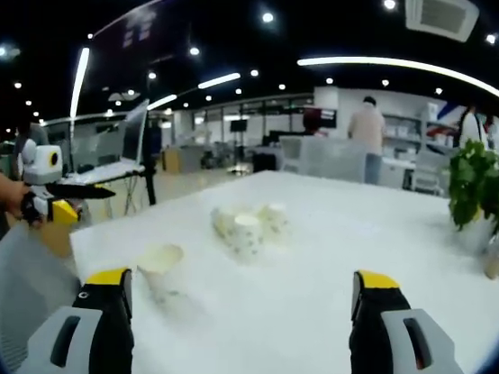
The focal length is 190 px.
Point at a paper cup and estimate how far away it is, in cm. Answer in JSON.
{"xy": [247, 230], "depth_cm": 34.2}
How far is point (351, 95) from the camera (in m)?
3.988
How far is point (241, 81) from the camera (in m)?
5.102
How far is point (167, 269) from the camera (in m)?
0.211
